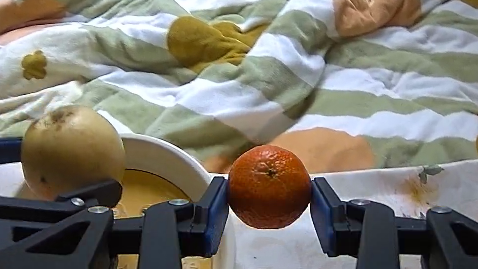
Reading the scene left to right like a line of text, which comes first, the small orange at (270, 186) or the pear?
the pear
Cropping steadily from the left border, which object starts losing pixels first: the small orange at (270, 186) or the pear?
the pear
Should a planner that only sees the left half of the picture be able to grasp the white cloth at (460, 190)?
no
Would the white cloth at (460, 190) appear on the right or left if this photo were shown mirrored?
left
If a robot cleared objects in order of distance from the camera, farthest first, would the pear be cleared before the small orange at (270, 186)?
yes
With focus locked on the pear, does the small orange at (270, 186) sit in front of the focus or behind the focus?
in front of the focus
